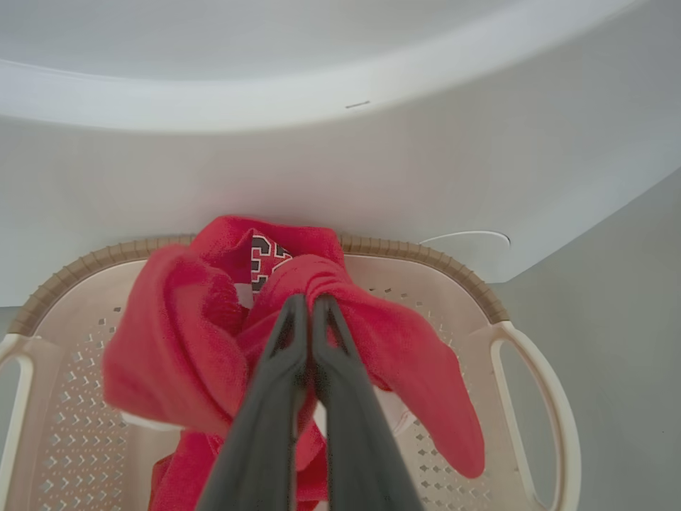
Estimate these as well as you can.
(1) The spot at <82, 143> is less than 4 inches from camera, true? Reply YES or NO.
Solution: NO.
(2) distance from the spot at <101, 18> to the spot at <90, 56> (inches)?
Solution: 0.7 inches.
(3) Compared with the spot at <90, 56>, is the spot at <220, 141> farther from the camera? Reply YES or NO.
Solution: YES.
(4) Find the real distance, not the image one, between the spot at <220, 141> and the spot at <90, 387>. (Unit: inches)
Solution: 8.2 inches.
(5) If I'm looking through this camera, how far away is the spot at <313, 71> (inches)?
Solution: 5.6 inches.
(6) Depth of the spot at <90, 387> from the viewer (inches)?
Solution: 9.1 inches.
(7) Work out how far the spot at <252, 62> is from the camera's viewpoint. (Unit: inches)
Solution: 5.3 inches.
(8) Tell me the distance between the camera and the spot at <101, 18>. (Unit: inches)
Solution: 4.2 inches.
